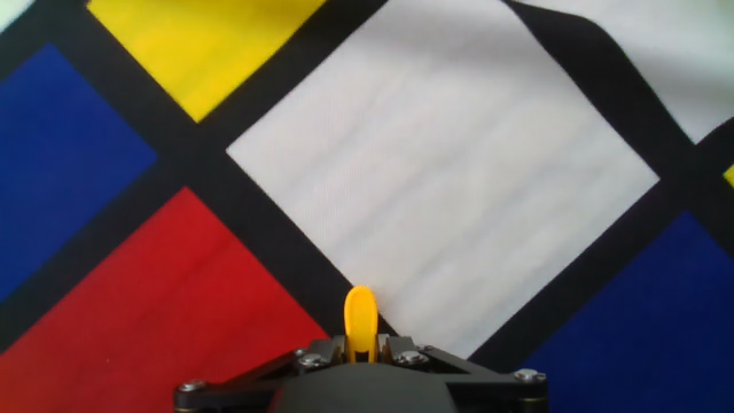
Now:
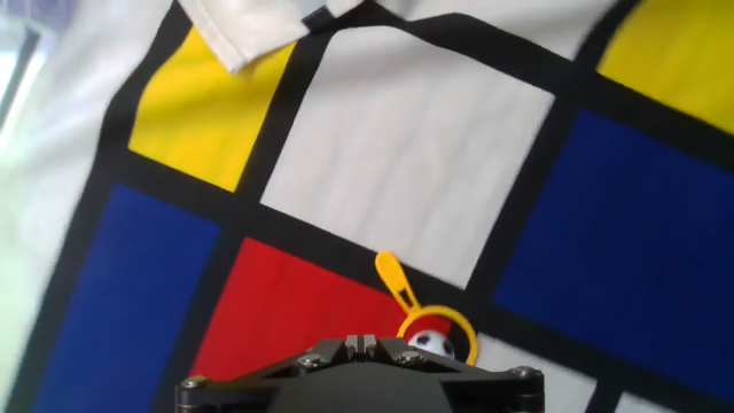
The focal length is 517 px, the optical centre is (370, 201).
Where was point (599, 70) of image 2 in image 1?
[726, 175]
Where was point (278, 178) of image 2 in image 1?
[264, 129]
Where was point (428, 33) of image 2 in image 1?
[540, 28]
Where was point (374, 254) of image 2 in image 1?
[347, 284]
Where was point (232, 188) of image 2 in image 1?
[198, 118]
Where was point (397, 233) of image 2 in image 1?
[388, 268]
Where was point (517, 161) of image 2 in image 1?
[582, 242]
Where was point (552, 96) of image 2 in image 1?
[654, 179]
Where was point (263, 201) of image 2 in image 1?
[230, 151]
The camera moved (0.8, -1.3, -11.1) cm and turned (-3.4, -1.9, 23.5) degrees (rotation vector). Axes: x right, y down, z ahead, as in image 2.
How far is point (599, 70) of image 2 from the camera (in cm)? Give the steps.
In image 1: (726, 175)
Lens distortion: small
Without the rotation = (726, 175) rotated by (3.4, 1.9, -23.5) degrees = (708, -5)
Parallax in x = 708 - 599 = 109 px
Pixels from centre = 708 - 370 = 338 px
Depth = (focal length * move right - pixels from centre * move ahead) / parallax = (517 * 0.8 - 338 * (-11.1)) / 109 = (413.6 - (-3751.8)) / 109 = 4165.4 / 109 = 38.2 cm
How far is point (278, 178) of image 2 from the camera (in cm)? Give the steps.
In image 1: (264, 129)
Lens distortion: small
Without the rotation = (264, 129) rotated by (3.4, 1.9, -23.5) degrees = (255, 144)
Parallax in y = 144 - 178 = -34 px
Pixels from centre = 144 - 201 = -57 px
Depth = (focal length * move down - pixels from centre * move ahead) / parallax = (517 * (-1.3) - (-57) * (-11.1)) / (-34) = (-672.1 - 632.7) / (-34) = -1304.8 / (-34) = 38.4 cm
